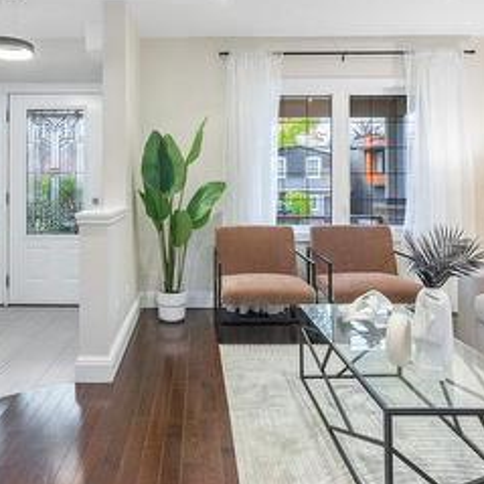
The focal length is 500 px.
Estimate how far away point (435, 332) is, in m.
2.22
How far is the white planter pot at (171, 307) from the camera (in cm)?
435.2
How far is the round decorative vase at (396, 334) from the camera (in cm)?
209.2
